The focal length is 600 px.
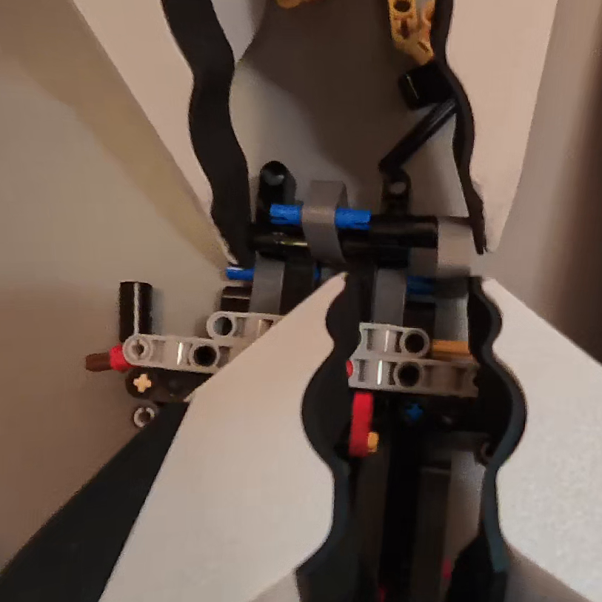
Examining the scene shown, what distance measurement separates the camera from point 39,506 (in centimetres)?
17.6

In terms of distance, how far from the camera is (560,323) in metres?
0.152

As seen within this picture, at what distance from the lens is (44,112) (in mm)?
191

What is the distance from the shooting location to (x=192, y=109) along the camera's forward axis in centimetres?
13.3

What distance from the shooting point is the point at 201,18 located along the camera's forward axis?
0.131 metres

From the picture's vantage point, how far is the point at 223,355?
15.0 centimetres

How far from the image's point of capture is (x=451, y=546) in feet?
0.492

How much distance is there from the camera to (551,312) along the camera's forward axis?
15.3cm

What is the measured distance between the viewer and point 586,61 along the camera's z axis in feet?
0.524
